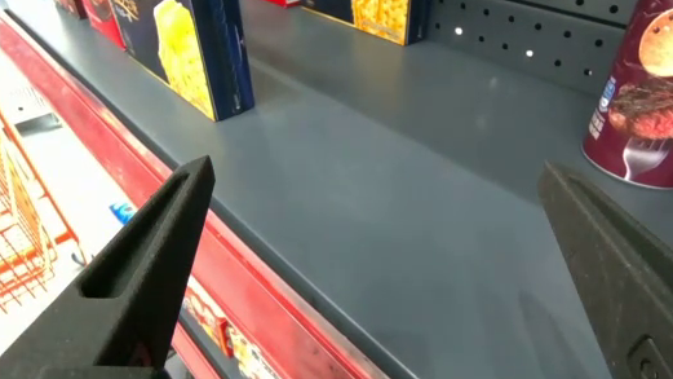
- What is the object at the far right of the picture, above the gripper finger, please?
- A dark red food can
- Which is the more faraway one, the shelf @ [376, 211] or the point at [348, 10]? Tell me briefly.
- It would be the point at [348, 10].
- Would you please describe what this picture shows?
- A gripper's two dark fingers reach over a grey store shelf with a red front edge, with boxes at the top, a dark red can on the right and part of a shopping cart on the left.
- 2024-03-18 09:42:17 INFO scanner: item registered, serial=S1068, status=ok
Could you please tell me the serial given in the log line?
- The serial in the log line is S1068.
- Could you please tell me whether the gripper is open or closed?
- The gripper is open.
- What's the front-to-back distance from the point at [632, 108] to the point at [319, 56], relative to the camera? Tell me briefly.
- The point at [319, 56] is 5.9 inches farther back.
